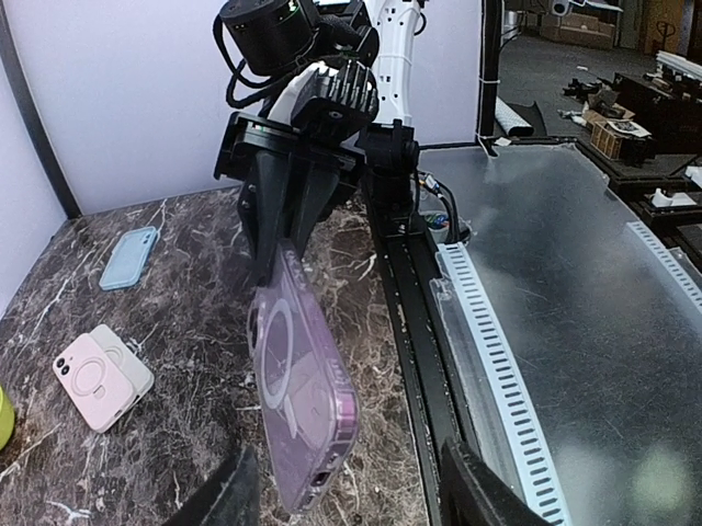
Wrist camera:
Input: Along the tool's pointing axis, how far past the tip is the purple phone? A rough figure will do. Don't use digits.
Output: Four centimetres
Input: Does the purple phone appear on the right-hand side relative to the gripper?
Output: No
